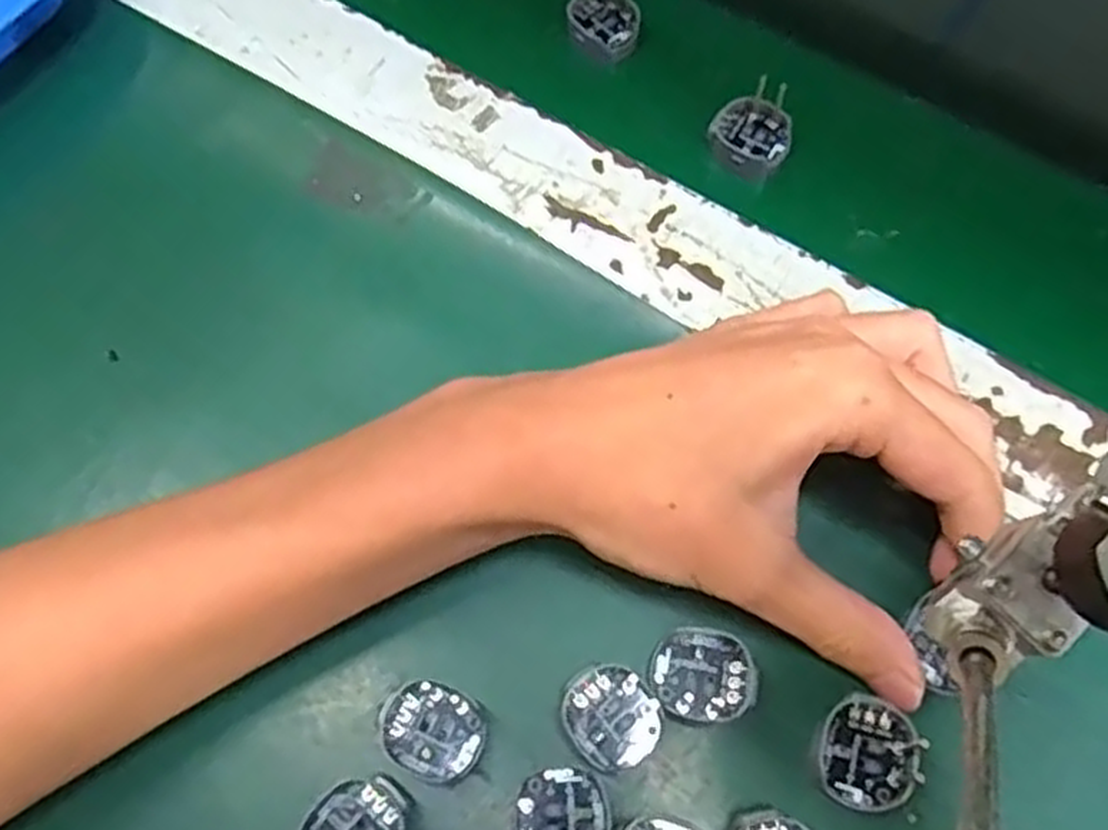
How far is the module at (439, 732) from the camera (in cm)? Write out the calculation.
Edges: (378, 732), (487, 732)
True size ≈ 3.0 cm
Size in pixels = 487 − 378 = 109 px
Focal length ≈ 930 px
Distance = focal length × true size ÷ size in pixels = 930 × 3.0 ÷ 109 = 25.6 cm
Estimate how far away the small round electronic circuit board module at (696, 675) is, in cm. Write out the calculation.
Edges: (648, 675), (758, 675)
True size ≈ 3.0 cm
Size in pixels = 758 − 648 = 110 px
Distance = focal length × true size ÷ size in pixels = 930 × 3.0 ÷ 110 = 25.4 cm
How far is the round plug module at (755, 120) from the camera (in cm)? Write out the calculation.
Edges: (762, 74), (762, 178)
True size ≈ 3.8 cm
Size in pixels = 178 − 74 = 104 px
Distance = focal length × true size ÷ size in pixels = 930 × 3.8 ÷ 104 = 34.0 cm
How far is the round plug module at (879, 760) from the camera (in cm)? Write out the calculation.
Edges: (869, 694), (869, 814)
True size ≈ 3.2 cm
Size in pixels = 814 − 694 = 120 px
Distance = focal length × true size ÷ size in pixels = 930 × 3.2 ÷ 120 = 24.8 cm
